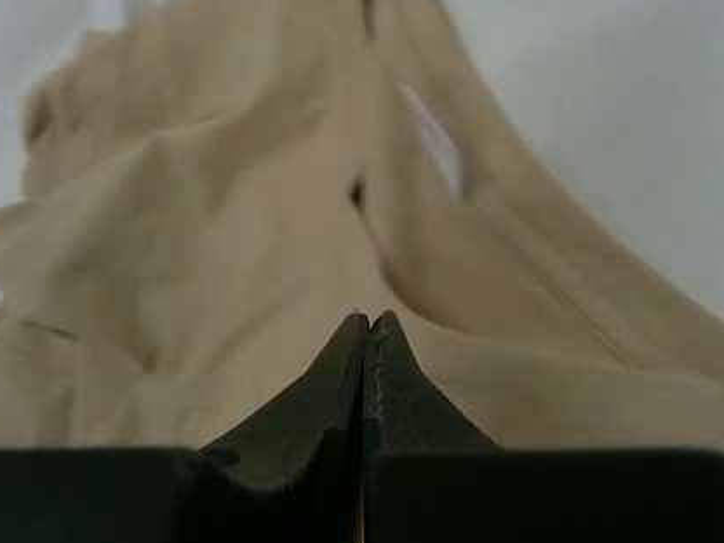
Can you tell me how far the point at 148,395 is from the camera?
31.8 centimetres

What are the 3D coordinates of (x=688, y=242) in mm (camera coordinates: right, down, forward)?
(86, -7, 176)

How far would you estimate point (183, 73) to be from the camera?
12.39 inches

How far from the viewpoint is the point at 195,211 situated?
29.6 cm

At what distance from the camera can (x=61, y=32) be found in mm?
439

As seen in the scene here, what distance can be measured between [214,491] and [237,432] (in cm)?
5.0

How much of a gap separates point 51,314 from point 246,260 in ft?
0.39

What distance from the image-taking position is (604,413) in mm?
186

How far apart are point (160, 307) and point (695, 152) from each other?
231 millimetres

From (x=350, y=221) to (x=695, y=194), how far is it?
0.380 feet

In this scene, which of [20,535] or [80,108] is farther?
[80,108]

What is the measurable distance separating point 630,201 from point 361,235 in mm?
93

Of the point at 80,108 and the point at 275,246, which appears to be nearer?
the point at 275,246

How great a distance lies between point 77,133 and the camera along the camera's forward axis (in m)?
0.34

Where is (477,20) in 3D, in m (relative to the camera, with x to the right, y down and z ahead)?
(0.038, -0.083, 0.221)

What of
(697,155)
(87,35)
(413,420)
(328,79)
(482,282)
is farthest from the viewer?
(87,35)

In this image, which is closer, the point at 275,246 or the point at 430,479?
the point at 430,479

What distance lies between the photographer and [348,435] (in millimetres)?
85

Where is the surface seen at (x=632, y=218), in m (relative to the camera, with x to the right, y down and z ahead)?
(0.075, -0.015, 0.186)

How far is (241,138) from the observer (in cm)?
27.9

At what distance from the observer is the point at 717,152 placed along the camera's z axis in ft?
0.56

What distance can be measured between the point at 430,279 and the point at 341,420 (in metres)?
0.14

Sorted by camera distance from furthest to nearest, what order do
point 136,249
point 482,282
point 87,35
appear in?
1. point 87,35
2. point 136,249
3. point 482,282
